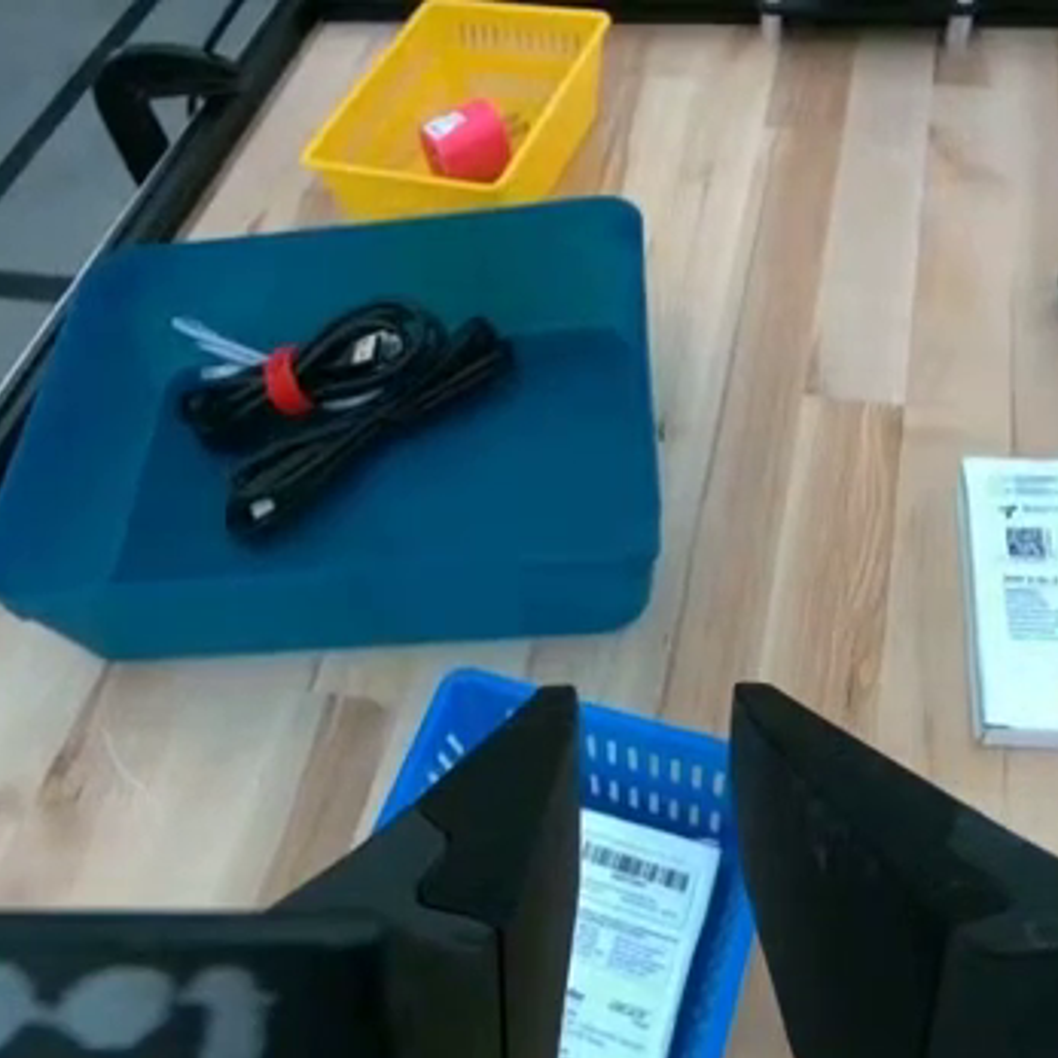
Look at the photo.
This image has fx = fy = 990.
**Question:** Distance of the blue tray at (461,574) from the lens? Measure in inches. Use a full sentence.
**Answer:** In this image, the depth of the blue tray at (461,574) is roughly 13.7in.

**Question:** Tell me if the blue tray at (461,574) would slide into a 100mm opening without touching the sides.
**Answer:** no

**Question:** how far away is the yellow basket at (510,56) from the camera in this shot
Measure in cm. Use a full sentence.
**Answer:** The yellow basket at (510,56) appears at a camera distance of 57.4cm.

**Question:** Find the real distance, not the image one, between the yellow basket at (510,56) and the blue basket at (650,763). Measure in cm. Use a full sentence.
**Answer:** The yellow basket at (510,56) and the blue basket at (650,763) are 44.8cm apart.

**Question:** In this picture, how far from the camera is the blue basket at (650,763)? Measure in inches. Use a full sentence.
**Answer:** Relative to the camera, the blue basket at (650,763) sits at a depth of 12.3in.

